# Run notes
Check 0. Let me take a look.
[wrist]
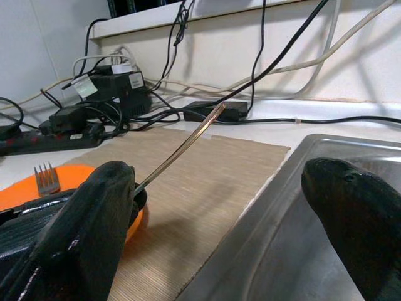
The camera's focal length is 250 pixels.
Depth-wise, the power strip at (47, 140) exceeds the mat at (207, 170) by 0.157 m.
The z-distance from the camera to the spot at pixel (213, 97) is 0.548 m.
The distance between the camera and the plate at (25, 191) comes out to 0.345 m.
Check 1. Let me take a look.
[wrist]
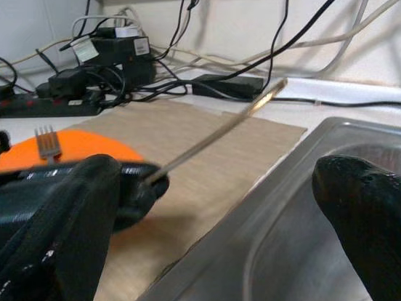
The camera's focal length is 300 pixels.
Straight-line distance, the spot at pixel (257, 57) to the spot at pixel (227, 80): 0.070 m.
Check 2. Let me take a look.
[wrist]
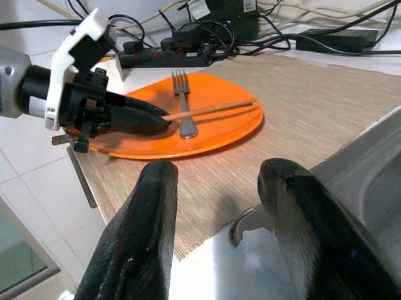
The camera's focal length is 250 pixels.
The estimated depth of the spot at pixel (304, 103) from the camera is 0.324 m.
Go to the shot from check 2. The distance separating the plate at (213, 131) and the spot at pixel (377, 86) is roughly 0.243 m.
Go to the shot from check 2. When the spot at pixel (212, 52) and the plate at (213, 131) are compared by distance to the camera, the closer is the plate at (213, 131).
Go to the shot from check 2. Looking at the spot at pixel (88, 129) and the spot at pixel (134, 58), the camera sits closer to the spot at pixel (88, 129).
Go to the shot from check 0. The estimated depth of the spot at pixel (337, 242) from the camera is 0.079 m.
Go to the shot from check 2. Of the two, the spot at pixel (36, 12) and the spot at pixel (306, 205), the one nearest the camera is the spot at pixel (306, 205).
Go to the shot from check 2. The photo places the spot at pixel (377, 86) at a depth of 0.337 m.
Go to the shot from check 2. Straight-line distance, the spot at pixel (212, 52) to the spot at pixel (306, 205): 0.532 m.
